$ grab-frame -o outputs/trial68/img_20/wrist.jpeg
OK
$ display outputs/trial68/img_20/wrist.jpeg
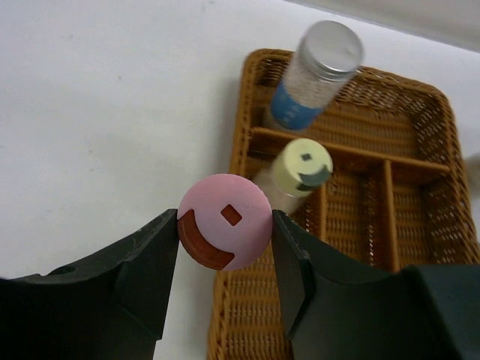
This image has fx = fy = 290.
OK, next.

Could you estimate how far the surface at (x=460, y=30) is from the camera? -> 53.2 centimeters.
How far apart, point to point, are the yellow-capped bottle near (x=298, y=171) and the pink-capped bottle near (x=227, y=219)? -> 14.2 centimeters.
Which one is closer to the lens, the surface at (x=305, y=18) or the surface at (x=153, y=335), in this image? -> The surface at (x=153, y=335).
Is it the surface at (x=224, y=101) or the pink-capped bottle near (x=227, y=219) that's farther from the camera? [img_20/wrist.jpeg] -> The surface at (x=224, y=101).
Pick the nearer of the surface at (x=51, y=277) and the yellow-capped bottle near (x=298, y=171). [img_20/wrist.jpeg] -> The surface at (x=51, y=277).
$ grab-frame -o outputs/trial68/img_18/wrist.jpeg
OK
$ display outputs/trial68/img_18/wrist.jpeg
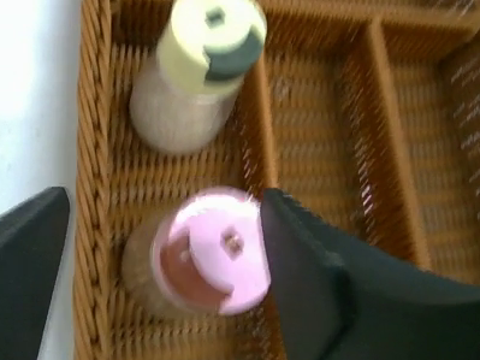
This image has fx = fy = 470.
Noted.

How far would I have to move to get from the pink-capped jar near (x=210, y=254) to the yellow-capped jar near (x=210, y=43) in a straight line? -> 9.6 centimeters.
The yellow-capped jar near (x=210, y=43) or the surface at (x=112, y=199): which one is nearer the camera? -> The yellow-capped jar near (x=210, y=43).
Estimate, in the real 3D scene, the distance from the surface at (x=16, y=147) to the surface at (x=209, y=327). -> 16.6 centimeters.
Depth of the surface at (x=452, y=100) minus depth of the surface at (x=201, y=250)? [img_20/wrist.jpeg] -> 35.4 centimeters.
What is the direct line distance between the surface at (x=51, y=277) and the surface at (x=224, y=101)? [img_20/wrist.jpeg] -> 37.0 centimeters.
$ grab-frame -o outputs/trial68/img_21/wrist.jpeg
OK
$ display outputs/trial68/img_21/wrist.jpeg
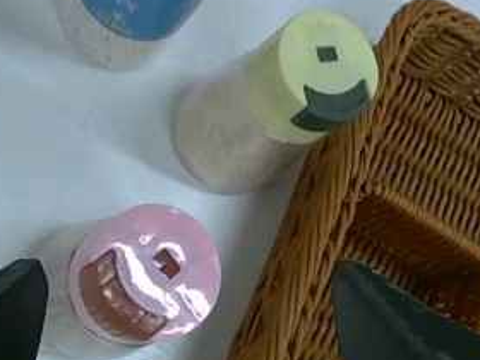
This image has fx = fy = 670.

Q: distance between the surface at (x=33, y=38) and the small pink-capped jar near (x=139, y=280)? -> 17.0 centimeters.
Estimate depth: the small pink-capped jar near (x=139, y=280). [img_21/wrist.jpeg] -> 21.8 centimeters.
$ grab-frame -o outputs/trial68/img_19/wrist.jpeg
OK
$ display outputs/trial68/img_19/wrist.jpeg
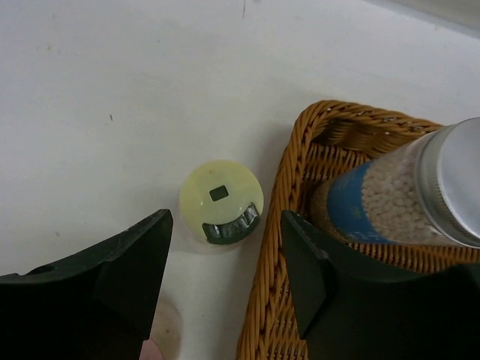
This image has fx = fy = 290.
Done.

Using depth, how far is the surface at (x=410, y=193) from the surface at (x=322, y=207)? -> 9.9 centimeters.
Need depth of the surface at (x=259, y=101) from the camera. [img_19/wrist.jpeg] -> 29.3 centimeters.
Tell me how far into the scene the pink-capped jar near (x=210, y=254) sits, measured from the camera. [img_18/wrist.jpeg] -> 18.6 centimeters.
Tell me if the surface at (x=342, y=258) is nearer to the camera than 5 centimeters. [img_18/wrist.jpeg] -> No.
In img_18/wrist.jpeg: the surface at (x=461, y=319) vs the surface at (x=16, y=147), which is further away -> The surface at (x=16, y=147).
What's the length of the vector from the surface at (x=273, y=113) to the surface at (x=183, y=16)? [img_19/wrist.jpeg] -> 14.0 centimeters.
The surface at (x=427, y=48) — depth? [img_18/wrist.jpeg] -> 36.4 centimeters.
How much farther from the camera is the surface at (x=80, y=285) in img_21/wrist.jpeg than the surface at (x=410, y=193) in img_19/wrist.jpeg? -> 8.5 centimeters.
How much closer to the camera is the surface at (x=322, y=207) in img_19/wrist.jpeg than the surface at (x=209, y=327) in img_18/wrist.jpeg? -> 5.3 centimeters.
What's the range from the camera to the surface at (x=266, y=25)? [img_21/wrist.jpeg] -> 39.4 centimeters.
